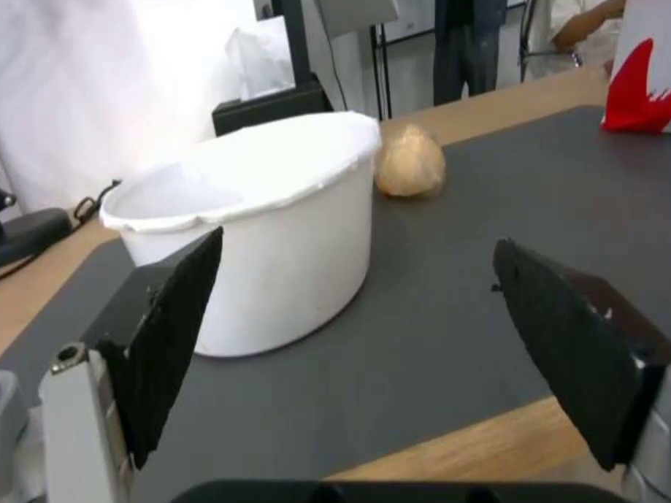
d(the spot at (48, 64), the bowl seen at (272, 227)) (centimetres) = 72.9
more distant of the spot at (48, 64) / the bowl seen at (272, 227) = spot at (48, 64)
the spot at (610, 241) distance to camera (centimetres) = 27.9
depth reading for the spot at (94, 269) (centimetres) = 43.0
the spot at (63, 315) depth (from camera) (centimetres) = 35.4
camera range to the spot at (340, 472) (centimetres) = 17.7
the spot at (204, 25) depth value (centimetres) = 68.4
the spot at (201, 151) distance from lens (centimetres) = 37.8
